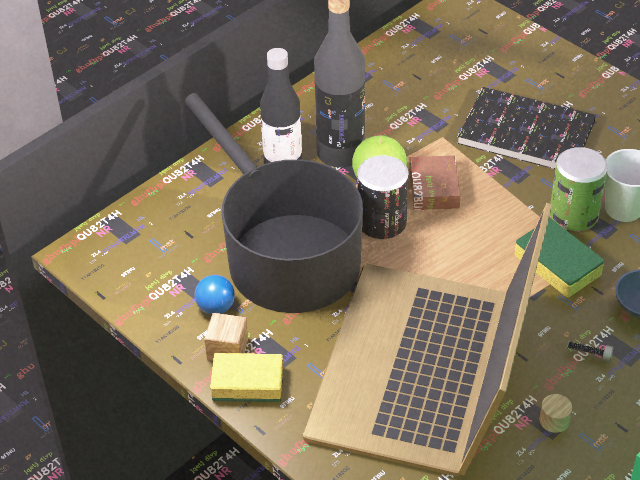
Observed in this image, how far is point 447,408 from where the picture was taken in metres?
1.834

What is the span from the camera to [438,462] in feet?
5.832

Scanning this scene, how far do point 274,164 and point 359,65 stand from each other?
19.5 cm

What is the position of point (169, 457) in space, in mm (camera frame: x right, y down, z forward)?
(-301, 435, 2762)

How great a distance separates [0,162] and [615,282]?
2.975ft

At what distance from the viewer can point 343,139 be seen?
2.128 metres

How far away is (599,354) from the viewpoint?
6.217 ft

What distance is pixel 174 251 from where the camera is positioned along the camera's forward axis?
6.747 ft

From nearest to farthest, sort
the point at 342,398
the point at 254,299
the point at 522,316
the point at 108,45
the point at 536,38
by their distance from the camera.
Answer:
the point at 522,316 < the point at 342,398 < the point at 254,299 < the point at 536,38 < the point at 108,45

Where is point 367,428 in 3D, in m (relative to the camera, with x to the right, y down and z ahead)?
(0.062, 0.248, 1.816)

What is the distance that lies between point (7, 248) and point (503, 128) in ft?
2.613

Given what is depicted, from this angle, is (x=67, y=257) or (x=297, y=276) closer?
(x=297, y=276)

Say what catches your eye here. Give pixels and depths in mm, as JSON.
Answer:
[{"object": "bottle", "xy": [339, 90], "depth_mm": 2056}, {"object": "cup", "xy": [623, 185], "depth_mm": 2012}]

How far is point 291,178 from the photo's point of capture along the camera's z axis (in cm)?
204.3

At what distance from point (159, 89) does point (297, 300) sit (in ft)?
1.426

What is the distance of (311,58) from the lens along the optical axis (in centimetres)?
239.8

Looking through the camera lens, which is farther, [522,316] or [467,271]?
[467,271]

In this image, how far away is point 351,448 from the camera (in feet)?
5.896
